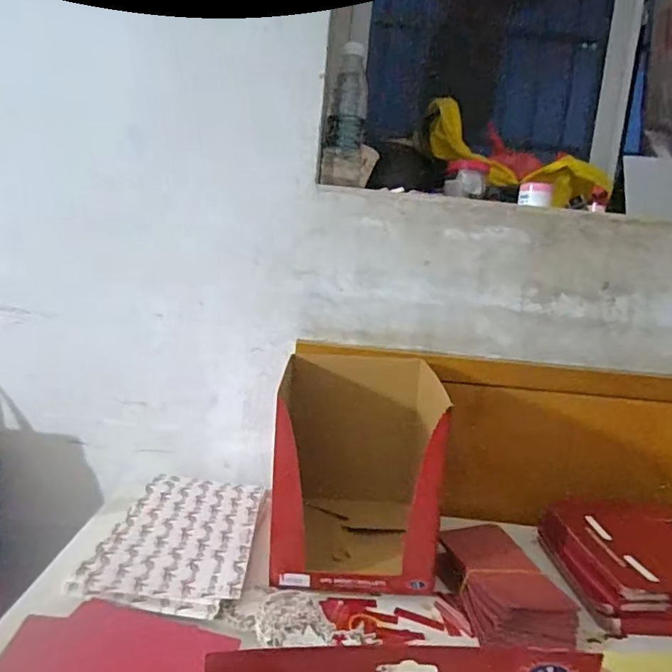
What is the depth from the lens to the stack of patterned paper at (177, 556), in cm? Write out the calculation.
Edges: (80, 562), (242, 594)
Real size parallel to the image plane ~ 22.1 cm
Size in pixels = sqrt((242 - 80)**2 + (594 - 562)**2) = 165 px
Focal length ~ 530 px
Depth = focal length * real size / size in pixels = 530 * 22.1 / 165 = 71.0 cm
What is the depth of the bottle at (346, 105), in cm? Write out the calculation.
Edges: (348, 41), (341, 186)
Real size parallel to the image plane ~ 23.8 cm
Size in pixels = sqrt((348 - 341)**2 + (186 - 41)**2) = 145 px
Depth = focal length * real size / size in pixels = 530 * 23.8 / 145 = 87.0 cm
